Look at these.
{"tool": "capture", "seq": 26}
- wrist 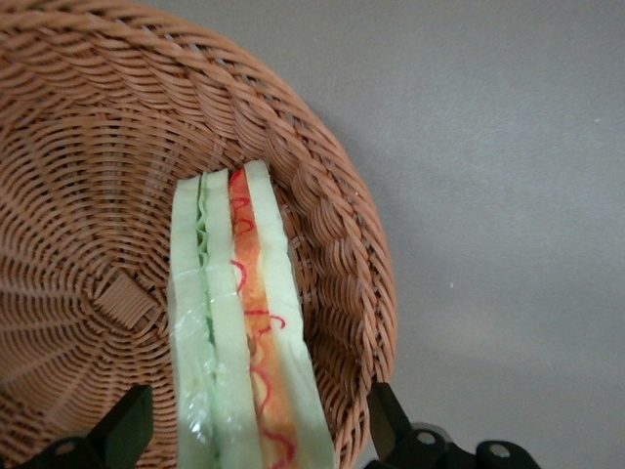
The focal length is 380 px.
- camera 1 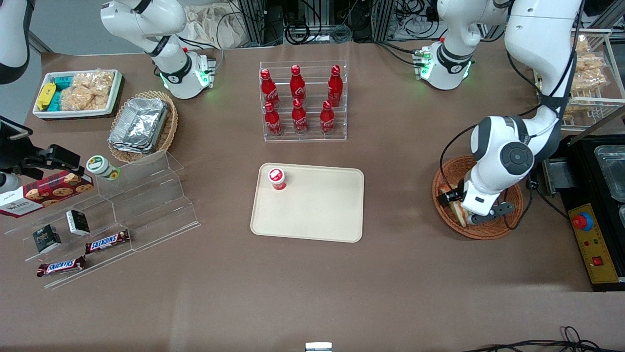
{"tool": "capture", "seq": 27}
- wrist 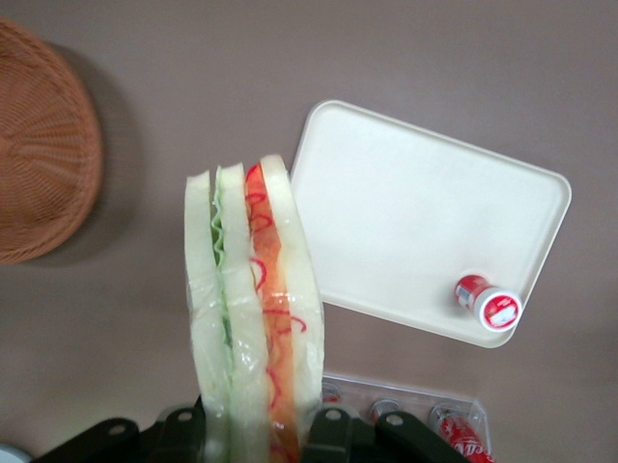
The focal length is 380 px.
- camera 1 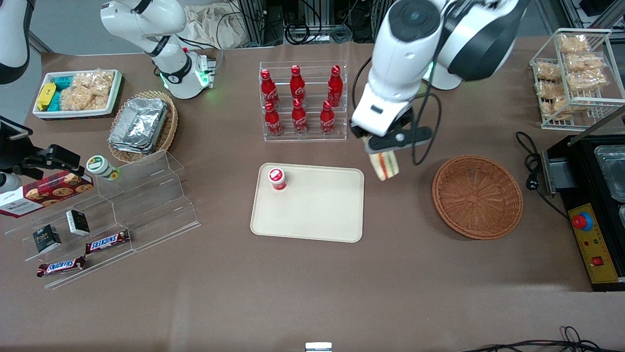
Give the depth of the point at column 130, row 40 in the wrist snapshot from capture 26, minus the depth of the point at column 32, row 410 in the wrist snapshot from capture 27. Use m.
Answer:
-0.409 metres
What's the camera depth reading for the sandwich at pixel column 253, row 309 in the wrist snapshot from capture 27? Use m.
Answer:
0.128 metres
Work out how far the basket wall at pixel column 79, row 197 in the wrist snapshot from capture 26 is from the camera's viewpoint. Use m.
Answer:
0.204 metres
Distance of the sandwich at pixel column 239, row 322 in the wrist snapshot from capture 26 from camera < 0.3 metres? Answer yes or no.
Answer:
yes
